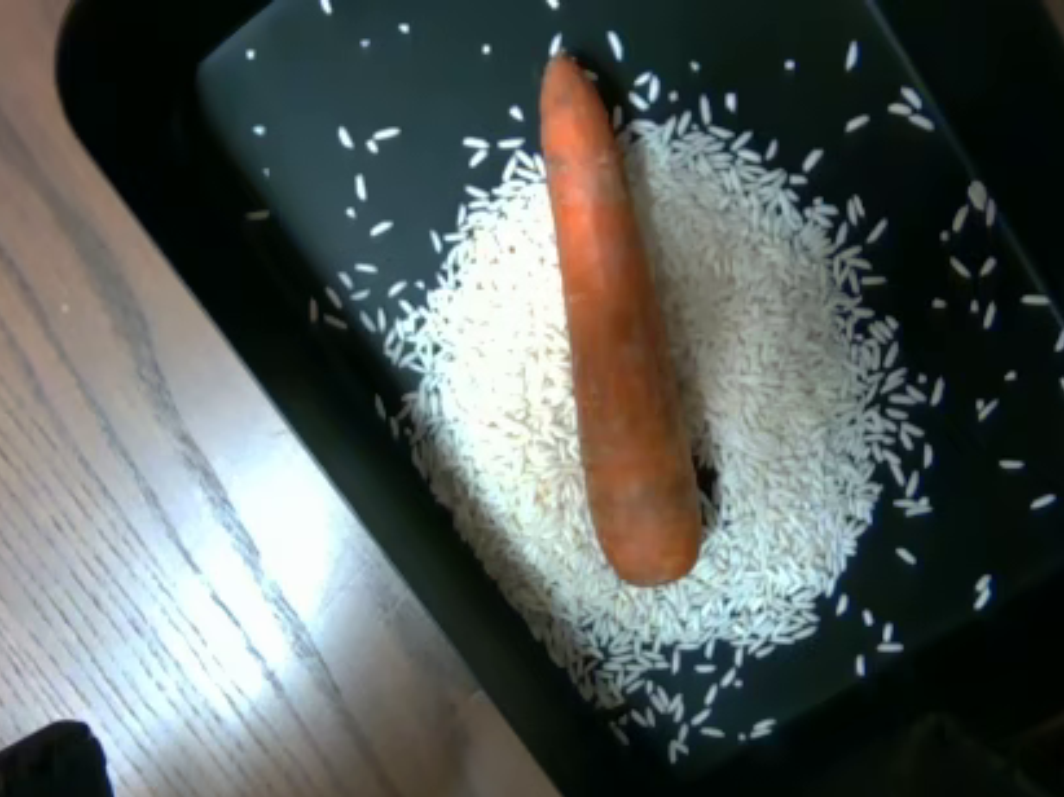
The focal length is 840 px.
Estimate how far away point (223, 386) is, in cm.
24.5
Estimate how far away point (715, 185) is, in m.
0.219
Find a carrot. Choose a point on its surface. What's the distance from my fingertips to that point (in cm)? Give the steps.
Where the fingertips would meet: at (487, 764), depth ≈ 9.5 cm
Carrot: at (635, 448), depth ≈ 21.0 cm
Ahead = object depth - fingertip depth = 21.0 - 9.5 = 11.5 cm
Right of the fingertips ≈ 3.6 cm
Down from the fingertips ≈ -3.8 cm
Total distance = sqrt(ahead^2 + right^2 + down^2) = sqrt(11.5^2 + 3.6^2 + (-3.8)^2) = 12.6 cm
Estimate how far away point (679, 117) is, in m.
0.216
